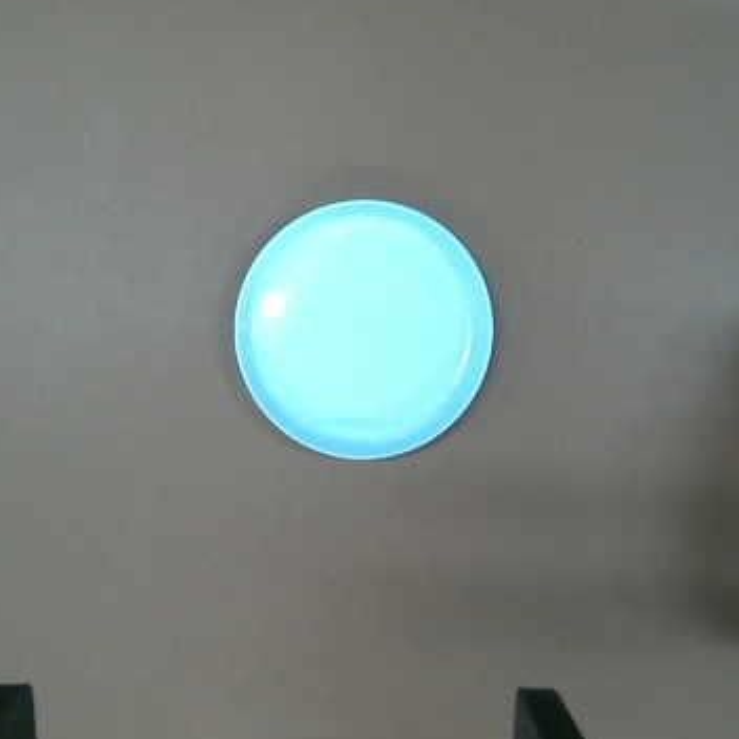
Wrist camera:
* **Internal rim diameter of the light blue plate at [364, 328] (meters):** 0.172
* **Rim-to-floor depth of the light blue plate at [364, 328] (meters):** 0.012
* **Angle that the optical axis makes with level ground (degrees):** 88
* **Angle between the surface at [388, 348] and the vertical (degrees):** 89
